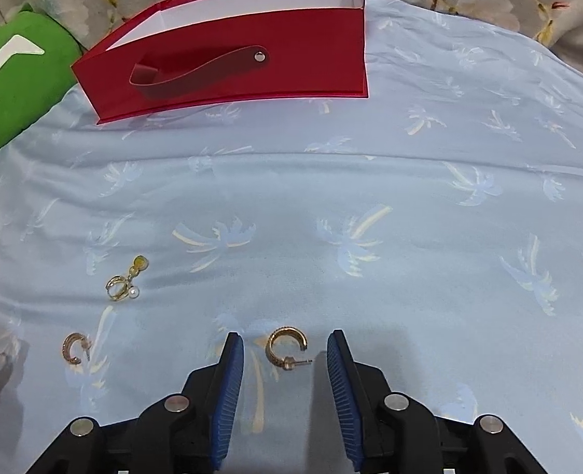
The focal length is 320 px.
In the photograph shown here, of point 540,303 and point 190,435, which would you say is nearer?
point 190,435

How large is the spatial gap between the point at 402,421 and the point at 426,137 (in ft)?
0.74

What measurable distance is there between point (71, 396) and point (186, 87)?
27.4cm

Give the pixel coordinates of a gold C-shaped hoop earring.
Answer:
[286,348]

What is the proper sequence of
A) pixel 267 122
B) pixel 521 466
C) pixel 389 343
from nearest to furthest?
pixel 521 466 < pixel 389 343 < pixel 267 122

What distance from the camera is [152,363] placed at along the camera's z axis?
133 mm

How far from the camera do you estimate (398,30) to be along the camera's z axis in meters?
0.37

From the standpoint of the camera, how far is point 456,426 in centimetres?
6.8

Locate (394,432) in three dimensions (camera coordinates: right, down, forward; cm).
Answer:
(2.6, 4.8, 6.6)

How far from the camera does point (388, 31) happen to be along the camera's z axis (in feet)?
1.23

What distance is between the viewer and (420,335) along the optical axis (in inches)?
5.13

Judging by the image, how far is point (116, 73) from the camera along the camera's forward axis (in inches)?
11.21

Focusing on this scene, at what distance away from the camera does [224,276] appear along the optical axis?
16.2cm

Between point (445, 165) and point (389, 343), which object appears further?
point (445, 165)

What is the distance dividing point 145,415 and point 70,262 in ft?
0.54

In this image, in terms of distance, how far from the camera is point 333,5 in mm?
400

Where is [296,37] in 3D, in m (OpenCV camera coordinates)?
(0.005, -0.179, 0.246)

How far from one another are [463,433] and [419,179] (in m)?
0.16
